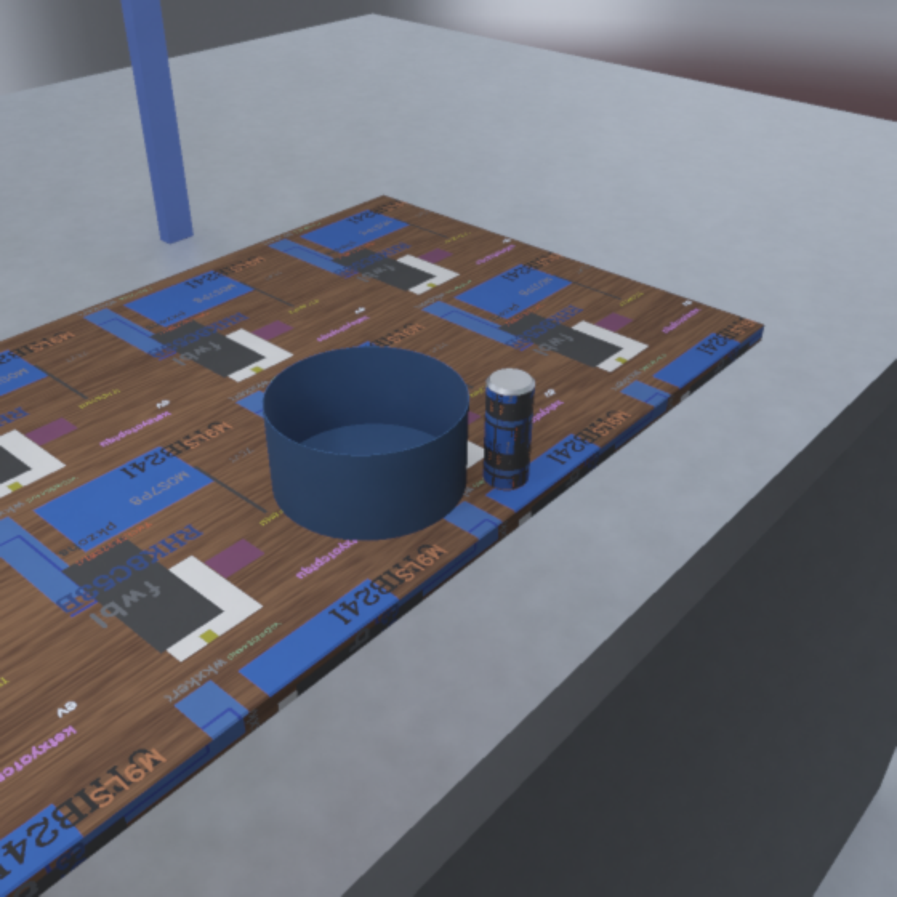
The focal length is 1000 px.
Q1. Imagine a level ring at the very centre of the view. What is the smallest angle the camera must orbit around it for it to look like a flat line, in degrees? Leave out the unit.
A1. 35

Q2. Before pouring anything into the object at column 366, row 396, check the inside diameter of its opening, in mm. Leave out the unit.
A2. 223

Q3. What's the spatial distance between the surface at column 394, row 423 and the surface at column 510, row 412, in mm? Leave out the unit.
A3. 214

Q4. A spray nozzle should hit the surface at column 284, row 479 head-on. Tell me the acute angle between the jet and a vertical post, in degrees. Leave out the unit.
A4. 89

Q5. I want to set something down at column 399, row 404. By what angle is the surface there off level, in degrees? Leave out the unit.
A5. 90

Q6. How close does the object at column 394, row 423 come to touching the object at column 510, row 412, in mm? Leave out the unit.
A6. 18

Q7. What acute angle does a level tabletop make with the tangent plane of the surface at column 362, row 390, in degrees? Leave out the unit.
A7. 90

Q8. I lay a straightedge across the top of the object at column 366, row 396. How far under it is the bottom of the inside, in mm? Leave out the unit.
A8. 109

